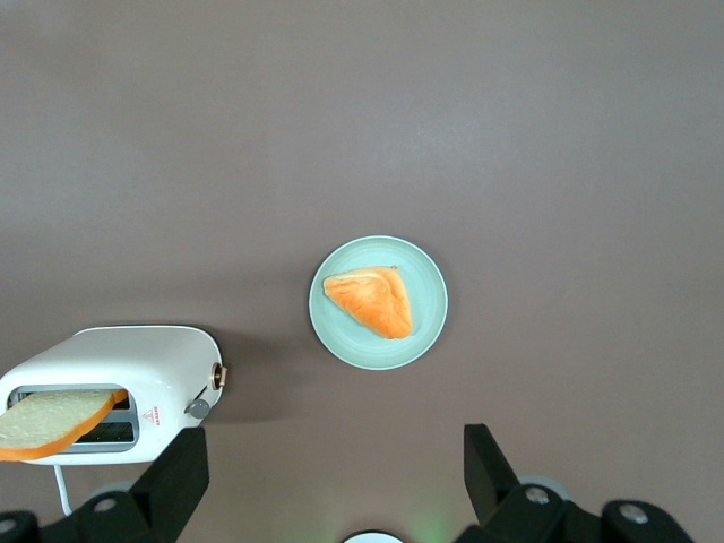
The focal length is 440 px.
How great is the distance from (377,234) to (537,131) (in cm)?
27.0

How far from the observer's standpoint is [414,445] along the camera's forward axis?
692 mm

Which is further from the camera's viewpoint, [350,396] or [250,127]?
[350,396]

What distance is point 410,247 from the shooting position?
2.047 feet

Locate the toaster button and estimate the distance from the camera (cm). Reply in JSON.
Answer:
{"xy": [198, 408], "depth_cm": 52.5}

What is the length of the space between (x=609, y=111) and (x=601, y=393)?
425 millimetres

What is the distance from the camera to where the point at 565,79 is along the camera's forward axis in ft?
1.976

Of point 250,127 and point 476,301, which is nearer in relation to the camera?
point 250,127

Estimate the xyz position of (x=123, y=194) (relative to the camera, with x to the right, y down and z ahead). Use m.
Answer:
(-0.348, -0.113, 0.619)

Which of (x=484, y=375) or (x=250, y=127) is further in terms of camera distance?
(x=484, y=375)

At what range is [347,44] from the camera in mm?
591

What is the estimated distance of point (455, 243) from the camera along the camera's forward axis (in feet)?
2.095

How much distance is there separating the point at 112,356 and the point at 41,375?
0.074m

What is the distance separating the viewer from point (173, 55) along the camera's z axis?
1.936ft

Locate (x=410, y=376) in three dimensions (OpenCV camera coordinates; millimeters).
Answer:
(66, 159, 672)

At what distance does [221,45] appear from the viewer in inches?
23.18

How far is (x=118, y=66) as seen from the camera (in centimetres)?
59.1

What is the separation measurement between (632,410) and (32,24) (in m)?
1.038
